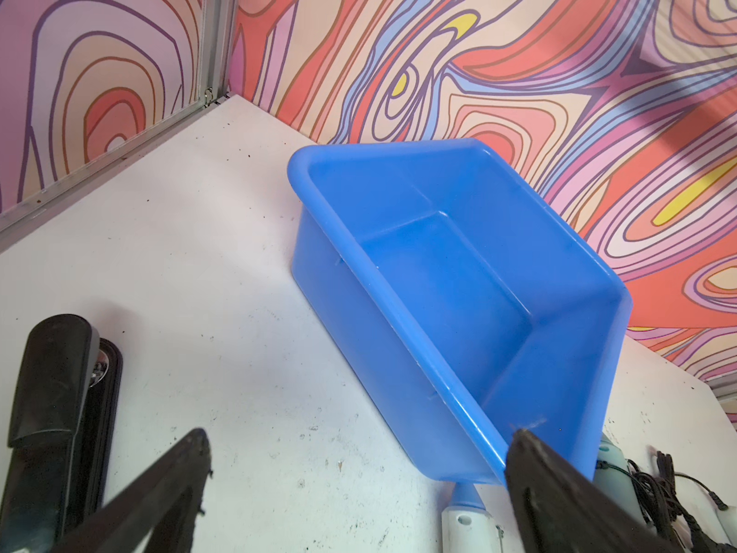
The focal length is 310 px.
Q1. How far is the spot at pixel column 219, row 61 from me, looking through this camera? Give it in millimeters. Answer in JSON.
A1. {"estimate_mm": 455}

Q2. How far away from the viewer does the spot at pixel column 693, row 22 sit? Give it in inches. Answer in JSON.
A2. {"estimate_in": 15.0}

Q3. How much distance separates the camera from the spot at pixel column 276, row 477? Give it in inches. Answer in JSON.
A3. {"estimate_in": 9.0}

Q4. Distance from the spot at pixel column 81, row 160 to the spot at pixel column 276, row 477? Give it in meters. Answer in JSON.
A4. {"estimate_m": 0.381}

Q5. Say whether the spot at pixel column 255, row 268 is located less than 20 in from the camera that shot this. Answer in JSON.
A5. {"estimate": true}

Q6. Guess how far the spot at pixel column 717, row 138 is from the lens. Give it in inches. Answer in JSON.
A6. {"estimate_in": 17.8}

